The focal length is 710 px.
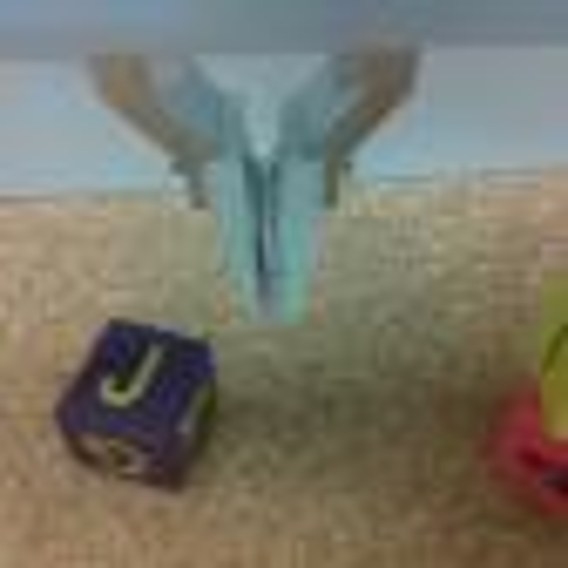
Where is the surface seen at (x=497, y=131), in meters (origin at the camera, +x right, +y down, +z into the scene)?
(0.085, -0.063, 0.295)

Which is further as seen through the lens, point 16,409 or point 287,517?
point 16,409

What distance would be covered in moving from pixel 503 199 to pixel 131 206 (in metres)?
0.153

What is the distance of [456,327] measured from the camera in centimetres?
25.3

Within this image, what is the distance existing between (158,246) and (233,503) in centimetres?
10.8

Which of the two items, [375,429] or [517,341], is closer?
[375,429]

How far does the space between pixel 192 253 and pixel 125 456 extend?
93 millimetres

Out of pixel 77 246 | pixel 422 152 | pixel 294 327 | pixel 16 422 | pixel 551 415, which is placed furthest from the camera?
pixel 422 152

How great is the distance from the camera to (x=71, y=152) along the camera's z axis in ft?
0.933

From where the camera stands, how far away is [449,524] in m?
0.209

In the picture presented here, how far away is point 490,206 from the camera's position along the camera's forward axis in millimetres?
292

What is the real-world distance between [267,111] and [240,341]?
9.9cm

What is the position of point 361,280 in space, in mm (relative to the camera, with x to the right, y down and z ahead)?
(27, -2, 267)

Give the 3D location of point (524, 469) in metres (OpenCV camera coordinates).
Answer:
(0.068, 0.054, 0.210)

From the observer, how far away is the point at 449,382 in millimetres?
240

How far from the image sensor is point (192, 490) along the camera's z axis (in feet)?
0.713

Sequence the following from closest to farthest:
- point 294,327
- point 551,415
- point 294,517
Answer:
point 551,415
point 294,517
point 294,327

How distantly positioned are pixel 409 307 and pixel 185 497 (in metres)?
0.103

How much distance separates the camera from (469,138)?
29.5cm

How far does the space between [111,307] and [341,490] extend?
0.106 meters

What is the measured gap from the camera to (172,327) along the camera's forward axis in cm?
25.3

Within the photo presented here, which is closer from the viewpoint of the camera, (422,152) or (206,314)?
(206,314)

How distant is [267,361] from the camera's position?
24.5cm
